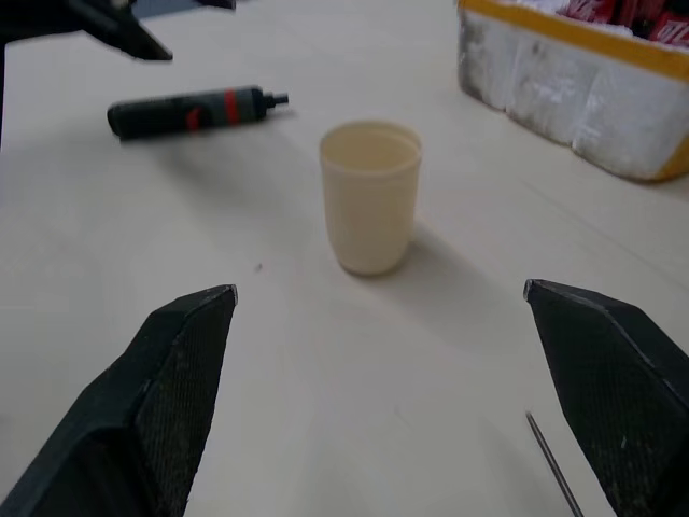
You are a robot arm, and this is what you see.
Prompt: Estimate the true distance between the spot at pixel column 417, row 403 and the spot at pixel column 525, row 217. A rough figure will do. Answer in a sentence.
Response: In the real scene, the spot at pixel column 417, row 403 and the spot at pixel column 525, row 217 are separated by 181 millimeters, point to point.

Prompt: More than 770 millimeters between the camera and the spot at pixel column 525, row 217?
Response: no

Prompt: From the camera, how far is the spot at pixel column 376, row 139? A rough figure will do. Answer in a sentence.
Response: The photo places the spot at pixel column 376, row 139 at a depth of 253 millimeters.

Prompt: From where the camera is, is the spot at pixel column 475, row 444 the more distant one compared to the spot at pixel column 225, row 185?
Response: no

